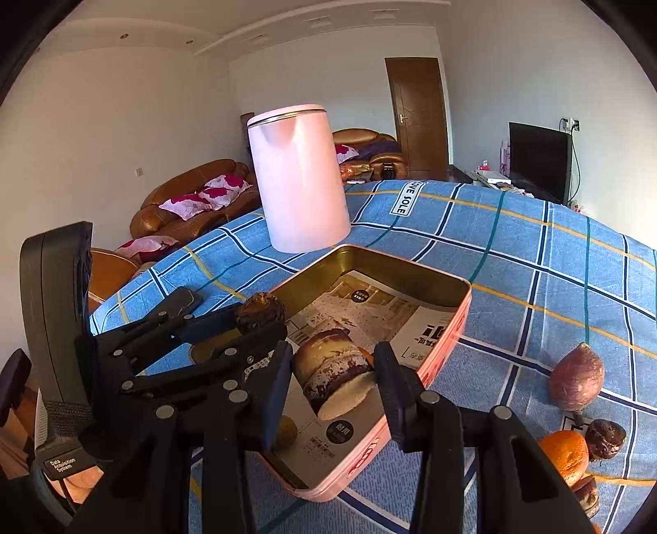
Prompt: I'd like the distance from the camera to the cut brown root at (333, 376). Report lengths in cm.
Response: 9.8

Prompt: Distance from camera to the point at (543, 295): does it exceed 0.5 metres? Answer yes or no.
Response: no

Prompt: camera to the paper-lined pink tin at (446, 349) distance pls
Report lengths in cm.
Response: 16.3

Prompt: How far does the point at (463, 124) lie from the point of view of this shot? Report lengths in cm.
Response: 269.5

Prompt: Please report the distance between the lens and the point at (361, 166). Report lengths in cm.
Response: 282.9

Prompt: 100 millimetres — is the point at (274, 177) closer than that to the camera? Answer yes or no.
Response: no

